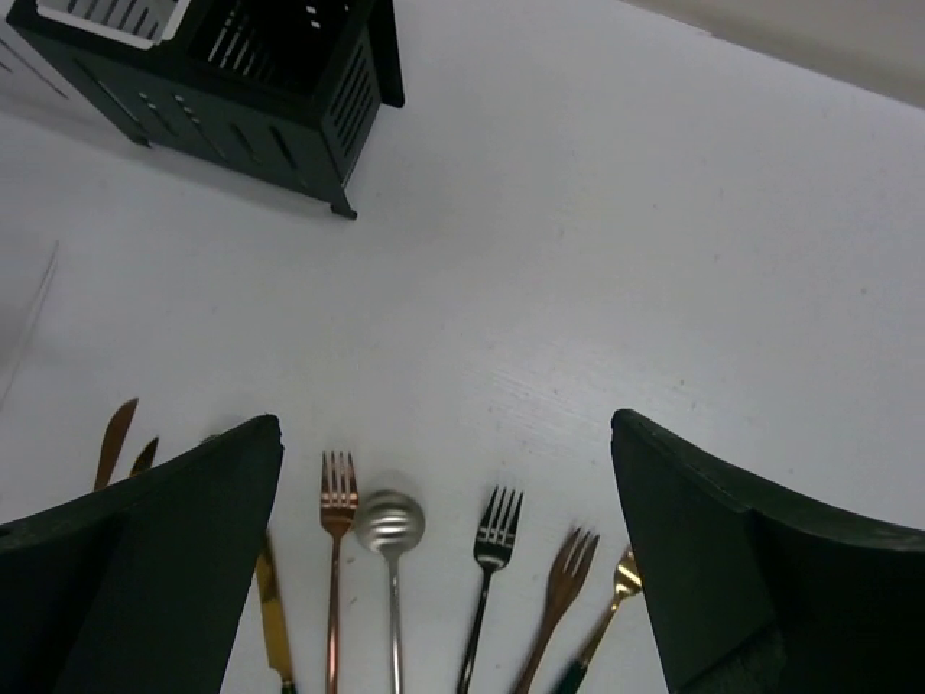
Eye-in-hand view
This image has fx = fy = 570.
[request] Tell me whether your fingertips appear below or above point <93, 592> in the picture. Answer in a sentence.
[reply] In the picture, the fingertips are above point <93, 592>.
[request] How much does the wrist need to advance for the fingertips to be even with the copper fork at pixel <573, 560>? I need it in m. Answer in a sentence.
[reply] The approach depth from the fingertips to the copper fork at pixel <573, 560> is about 0.062 m.
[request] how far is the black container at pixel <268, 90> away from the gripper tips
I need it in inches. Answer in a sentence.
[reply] The separation between the fingertips and the black container at pixel <268, 90> measures 9.8 in.
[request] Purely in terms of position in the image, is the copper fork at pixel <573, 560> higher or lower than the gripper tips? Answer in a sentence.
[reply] The copper fork at pixel <573, 560> is lower in the image.
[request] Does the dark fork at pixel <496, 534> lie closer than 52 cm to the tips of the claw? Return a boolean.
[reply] True
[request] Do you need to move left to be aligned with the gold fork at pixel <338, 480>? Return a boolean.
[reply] True
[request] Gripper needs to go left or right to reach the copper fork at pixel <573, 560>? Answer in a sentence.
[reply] The copper fork at pixel <573, 560> lies to the gripper's right.
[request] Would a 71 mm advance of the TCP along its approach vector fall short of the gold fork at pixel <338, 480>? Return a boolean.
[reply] True
